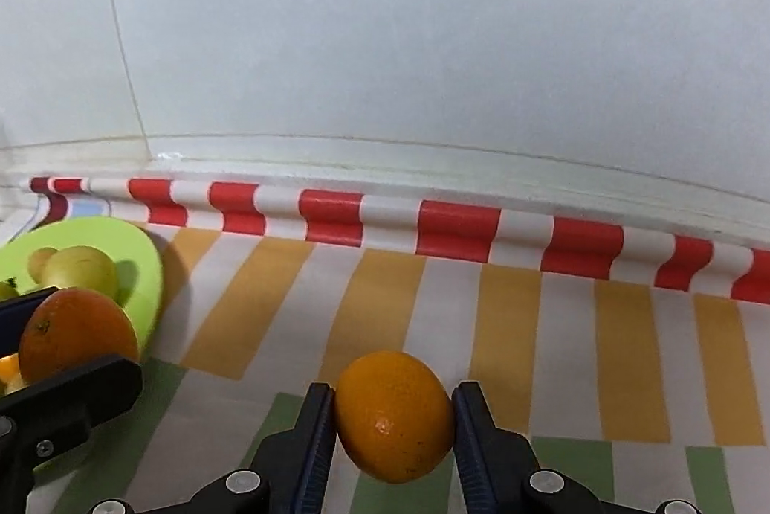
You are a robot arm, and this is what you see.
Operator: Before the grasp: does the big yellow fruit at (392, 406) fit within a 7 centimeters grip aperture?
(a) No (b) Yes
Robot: (b) Yes
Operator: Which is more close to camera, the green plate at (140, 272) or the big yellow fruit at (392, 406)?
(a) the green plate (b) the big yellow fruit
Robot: (b) the big yellow fruit
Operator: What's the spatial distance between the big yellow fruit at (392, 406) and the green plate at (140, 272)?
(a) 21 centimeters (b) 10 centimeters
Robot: (a) 21 centimeters
